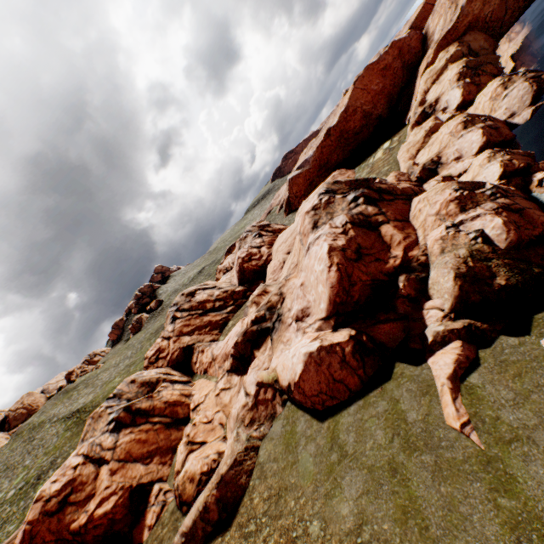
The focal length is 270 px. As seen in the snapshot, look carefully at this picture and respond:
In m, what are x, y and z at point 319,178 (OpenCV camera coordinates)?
(9.33, -18.41, 53.81)

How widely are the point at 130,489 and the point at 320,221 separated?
23928 mm

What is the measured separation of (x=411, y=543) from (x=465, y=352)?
6.84 meters

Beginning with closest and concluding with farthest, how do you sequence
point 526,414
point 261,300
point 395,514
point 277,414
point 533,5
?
1. point 526,414
2. point 395,514
3. point 277,414
4. point 261,300
5. point 533,5

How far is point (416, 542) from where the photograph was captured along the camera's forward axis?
28.1 ft

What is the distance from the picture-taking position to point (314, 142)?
2347 inches

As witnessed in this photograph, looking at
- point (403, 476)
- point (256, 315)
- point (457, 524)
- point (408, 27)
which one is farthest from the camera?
point (408, 27)

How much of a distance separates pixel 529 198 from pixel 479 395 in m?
12.2

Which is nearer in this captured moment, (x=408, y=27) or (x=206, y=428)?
(x=206, y=428)

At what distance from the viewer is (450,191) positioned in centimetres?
1543

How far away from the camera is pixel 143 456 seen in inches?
843

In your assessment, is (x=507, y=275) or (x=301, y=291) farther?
(x=301, y=291)

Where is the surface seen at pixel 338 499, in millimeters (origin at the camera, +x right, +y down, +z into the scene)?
(2716, 9254, 11070)

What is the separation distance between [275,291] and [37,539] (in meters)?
23.1

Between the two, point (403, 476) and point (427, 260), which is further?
point (427, 260)

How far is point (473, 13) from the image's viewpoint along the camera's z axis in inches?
1260

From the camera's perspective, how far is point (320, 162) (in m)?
51.6

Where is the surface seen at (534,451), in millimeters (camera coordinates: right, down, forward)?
(7848, 5380, 8141)

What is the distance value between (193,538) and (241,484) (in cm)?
368

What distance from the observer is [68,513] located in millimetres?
18625

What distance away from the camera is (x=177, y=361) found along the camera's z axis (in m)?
33.4

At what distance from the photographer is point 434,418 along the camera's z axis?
1058 centimetres

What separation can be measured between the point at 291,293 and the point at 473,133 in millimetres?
18627
